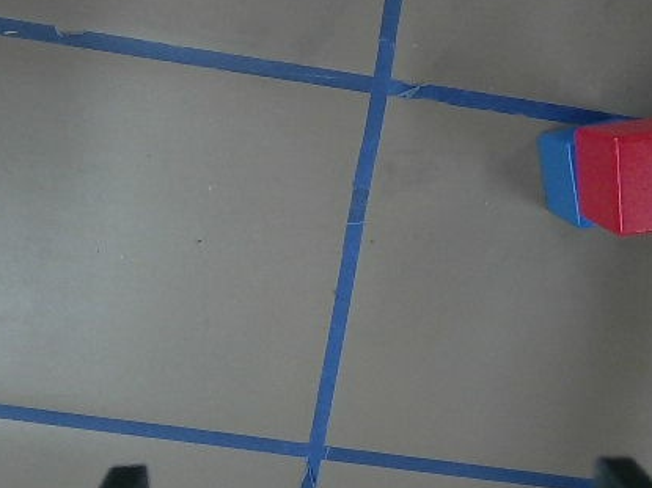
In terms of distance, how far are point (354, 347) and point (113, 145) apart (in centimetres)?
19.4

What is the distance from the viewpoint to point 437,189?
44.4 cm

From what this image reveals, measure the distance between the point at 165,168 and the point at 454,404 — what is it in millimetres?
238

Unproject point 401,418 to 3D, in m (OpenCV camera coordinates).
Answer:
(0.049, 0.114, 0.480)

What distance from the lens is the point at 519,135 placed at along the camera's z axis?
0.438 m

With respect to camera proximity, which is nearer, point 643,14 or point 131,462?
point 643,14

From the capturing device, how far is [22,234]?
44.0cm

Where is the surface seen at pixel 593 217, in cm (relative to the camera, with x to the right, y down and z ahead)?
(14.2, -1.4, 38.6)

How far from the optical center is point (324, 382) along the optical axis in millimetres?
472

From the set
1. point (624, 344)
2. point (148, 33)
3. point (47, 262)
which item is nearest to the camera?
point (148, 33)

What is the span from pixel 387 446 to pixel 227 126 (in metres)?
0.233

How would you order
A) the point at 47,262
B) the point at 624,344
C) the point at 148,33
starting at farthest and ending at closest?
the point at 624,344, the point at 47,262, the point at 148,33

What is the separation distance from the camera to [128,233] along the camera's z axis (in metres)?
0.442

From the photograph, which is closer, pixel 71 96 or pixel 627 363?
pixel 71 96

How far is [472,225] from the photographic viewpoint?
1.478 ft

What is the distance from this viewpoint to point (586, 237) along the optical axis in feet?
1.496

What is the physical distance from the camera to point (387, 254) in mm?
453

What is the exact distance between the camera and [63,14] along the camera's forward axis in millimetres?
409

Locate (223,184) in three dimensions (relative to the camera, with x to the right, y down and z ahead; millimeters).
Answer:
(-62, -36, 437)

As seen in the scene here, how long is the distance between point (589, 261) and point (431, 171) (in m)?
0.117

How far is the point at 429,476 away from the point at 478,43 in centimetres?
28.2

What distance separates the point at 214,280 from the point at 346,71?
151mm
